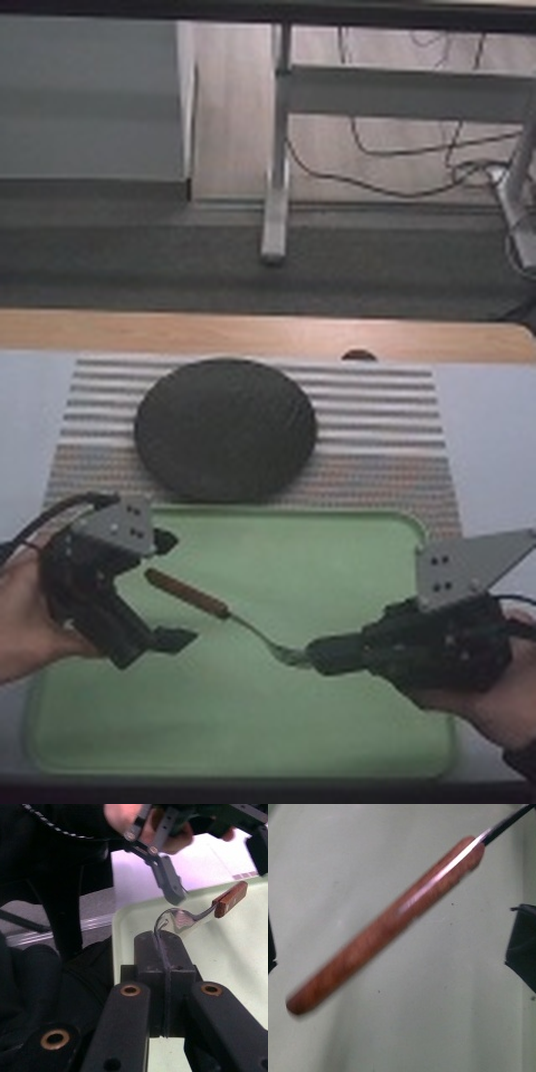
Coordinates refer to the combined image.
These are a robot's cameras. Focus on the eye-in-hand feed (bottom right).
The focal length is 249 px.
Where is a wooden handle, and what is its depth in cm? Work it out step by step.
Pixel: (389, 920)
Endpoints: (293, 1014), (482, 841)
Size in the image = sqrt((482 - 293)**2 + (1014 - 841)**2) = 256 px
Real size ~ 10.2 cm
Distance = focal length * real size / size in the image = 249 * 10.2 / 256 = 9.9 cm
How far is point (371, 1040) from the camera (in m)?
0.169
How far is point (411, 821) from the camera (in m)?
0.254
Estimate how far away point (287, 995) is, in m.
0.177
